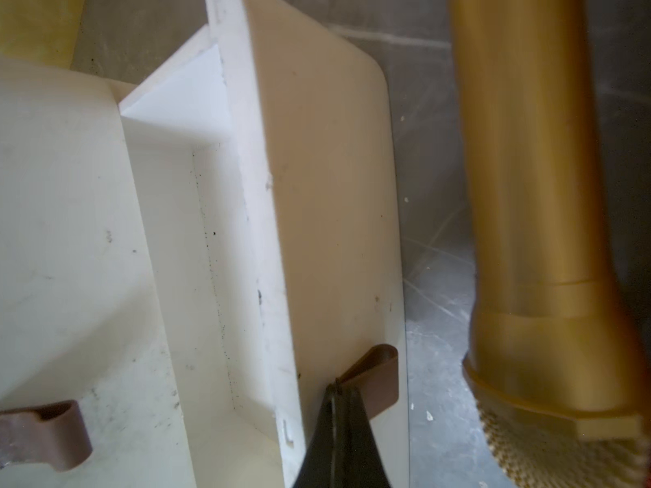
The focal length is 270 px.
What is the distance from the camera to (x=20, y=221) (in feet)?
0.36

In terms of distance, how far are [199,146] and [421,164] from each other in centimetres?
15.7

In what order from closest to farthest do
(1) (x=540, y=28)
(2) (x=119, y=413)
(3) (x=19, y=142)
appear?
(1) (x=540, y=28) → (3) (x=19, y=142) → (2) (x=119, y=413)

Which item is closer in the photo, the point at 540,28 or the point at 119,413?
the point at 540,28

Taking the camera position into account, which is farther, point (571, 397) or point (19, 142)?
point (19, 142)

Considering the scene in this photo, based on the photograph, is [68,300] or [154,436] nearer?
[68,300]

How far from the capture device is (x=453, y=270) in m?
0.12

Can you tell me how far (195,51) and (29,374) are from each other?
0.442 ft

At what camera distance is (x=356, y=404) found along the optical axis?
0.08m

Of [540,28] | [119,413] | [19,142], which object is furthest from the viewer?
[119,413]

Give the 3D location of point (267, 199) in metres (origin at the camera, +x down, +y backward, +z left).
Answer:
(-0.011, -0.074, 0.015)

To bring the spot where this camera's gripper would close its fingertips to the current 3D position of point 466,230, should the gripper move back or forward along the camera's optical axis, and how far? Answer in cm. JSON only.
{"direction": "forward", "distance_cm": 2.0}

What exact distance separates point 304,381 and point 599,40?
133mm

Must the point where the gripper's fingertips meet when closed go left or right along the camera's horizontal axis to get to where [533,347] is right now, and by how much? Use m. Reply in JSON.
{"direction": "right", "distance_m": 0.055}

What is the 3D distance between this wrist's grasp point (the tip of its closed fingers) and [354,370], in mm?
12

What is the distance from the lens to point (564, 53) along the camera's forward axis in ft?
0.23

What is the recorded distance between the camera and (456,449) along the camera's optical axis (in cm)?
13.5

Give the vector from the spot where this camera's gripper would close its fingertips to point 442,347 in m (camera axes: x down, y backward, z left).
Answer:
(-0.004, -0.036, -0.053)

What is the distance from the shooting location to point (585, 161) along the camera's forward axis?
70 millimetres

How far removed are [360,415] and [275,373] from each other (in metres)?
0.03

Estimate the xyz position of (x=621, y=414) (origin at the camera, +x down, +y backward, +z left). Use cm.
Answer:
(3.9, -6.5, -7.4)

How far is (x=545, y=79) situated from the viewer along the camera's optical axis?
2.76 inches

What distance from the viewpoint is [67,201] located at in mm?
123

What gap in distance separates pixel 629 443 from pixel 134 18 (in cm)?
40.9

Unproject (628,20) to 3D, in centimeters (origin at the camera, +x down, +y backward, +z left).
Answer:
(-6.1, -7.8, -8.9)

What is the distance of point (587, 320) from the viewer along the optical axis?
71 millimetres

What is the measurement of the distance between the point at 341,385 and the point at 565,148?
0.09 metres
